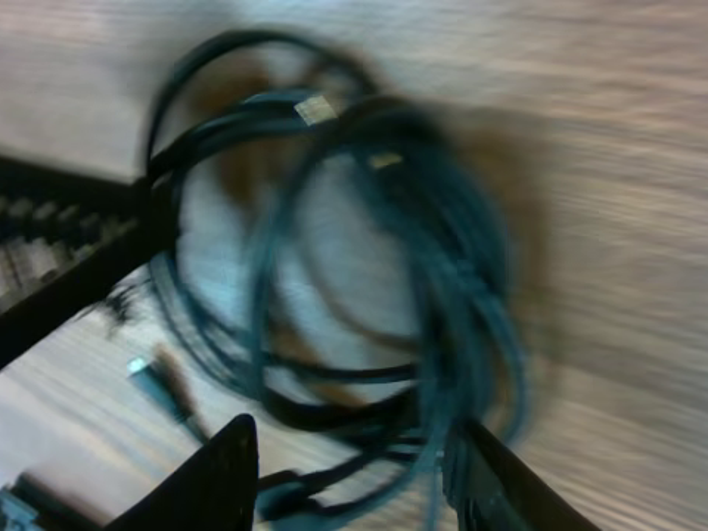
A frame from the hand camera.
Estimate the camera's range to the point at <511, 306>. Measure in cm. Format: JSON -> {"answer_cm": 16}
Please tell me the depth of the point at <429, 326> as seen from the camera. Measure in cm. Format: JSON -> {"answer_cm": 16}
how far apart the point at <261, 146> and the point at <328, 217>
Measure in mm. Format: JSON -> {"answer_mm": 38}
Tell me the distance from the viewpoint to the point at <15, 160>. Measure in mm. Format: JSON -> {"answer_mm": 121}
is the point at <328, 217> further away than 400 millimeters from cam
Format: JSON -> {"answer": false}
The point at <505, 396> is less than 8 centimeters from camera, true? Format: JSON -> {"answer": false}
